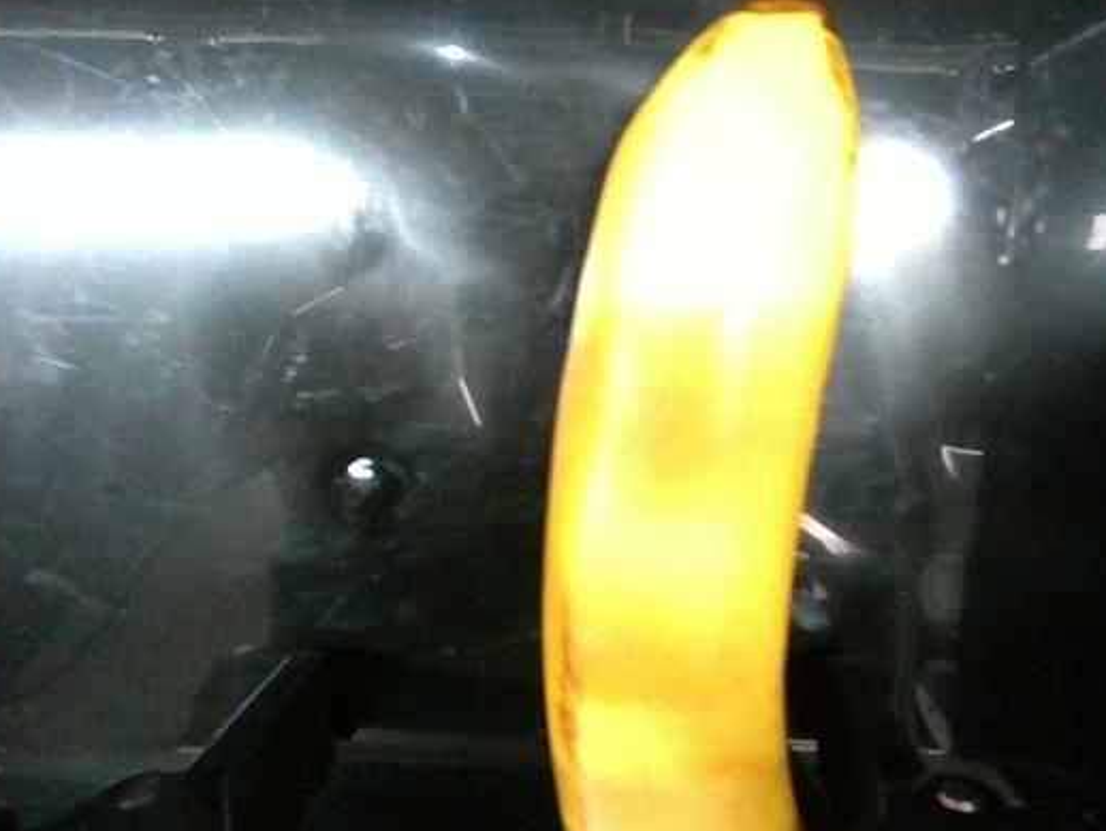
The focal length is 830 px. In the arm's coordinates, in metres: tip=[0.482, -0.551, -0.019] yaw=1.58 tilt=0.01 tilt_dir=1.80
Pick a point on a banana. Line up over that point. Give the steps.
Banana: pixel (718, 248)
Going straight down, the gripper lands at: (576, 708)
Error right in the picture ≈ 0.023 m
Error up in the picture ≈ 0.085 m
Picture right, in the arm's axes = (cos(yaw), sin(yaw)) = (cos(1.58), sin(1.58)) = (-0.009, 1.000)
Picture up, in the arm's axes = (-sin(yaw), cos(yaw)) = (-1.000, -0.009)
Move = error right × picture right + error up × picture up = 0.023 × (-0.009, 1.000) + 0.085 × (-1.000, -0.009) = (-0.085, 0.022) m
Target = tip + move = (0.482, -0.551) + (-0.085, 0.022) = (0.397, -0.529) m
Length of the move = √((-0.085)² + 0.022²) = 0.088 m
Lined up already (within 0.02 m)? 0.088 ≥ 0.02, so no
